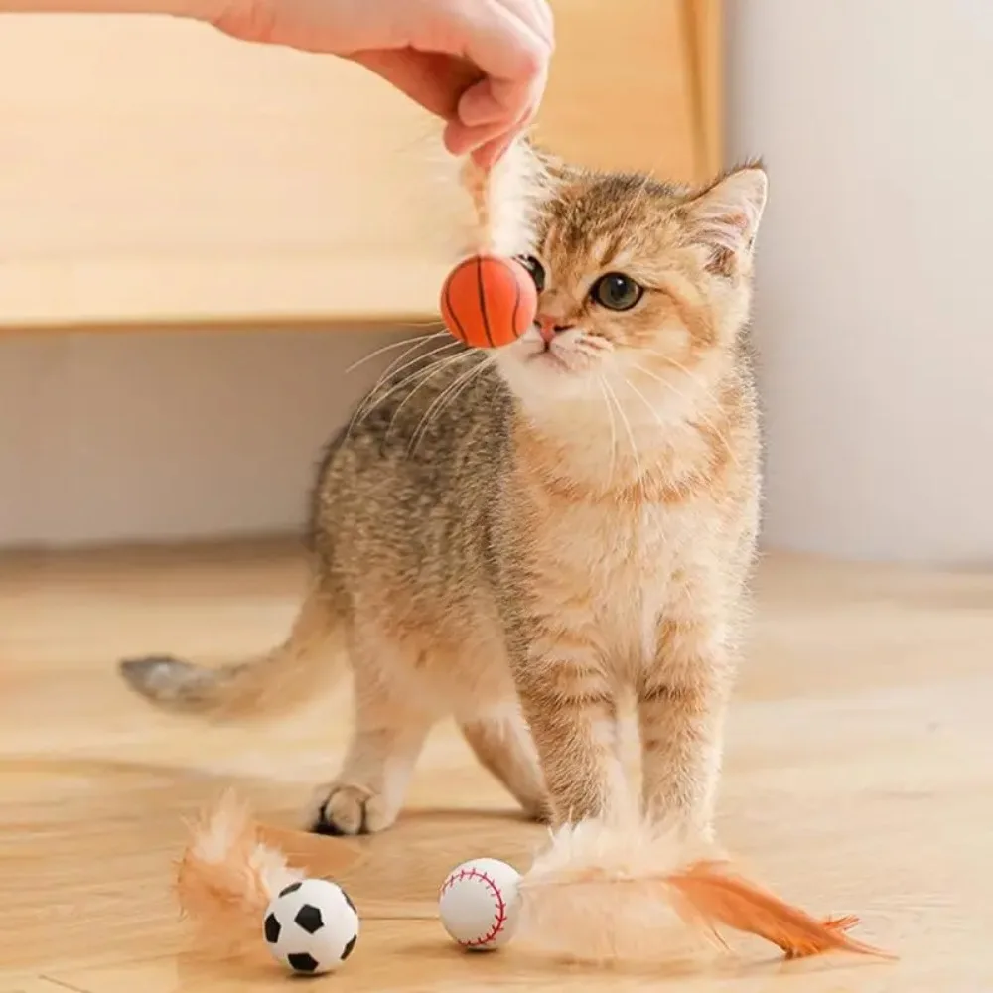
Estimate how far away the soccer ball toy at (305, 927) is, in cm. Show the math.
Edges: (311, 878), (311, 976)
Physical span ≈ 3.1 cm
Apparent span = 976 - 878 = 98 px
Focal length ≈ 2810 px
Distance from the camera = focal length × physical span / apparent span = 2810 × 3.1 / 98 = 88.9 cm
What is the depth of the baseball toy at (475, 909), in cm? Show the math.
Edges: (479, 858), (479, 951)
Physical span ≈ 3.0 cm
Apparent span = 951 - 858 = 93 px
Distance from the camera = focal length × physical span / apparent span = 2810 × 3.0 / 93 = 90.6 cm
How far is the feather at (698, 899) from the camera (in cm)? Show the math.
Edges: (513, 945), (873, 947)
Physical span ≈ 11.4 cm
Apparent span = √((873 - 513)² + (947 - 945)²) = 360 px
Distance from the camera = focal length × physical span / apparent span = 2810 × 11.4 / 360 = 89.0 cm
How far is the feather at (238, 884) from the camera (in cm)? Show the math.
Edges: (176, 862), (261, 943)
Physical span ≈ 3.8 cm
Apparent span = √((261 - 176)² + (943 - 862)²) = 117 px
Distance from the camera = focal length × physical span / apparent span = 2810 × 3.8 / 117 = 91.3 cm
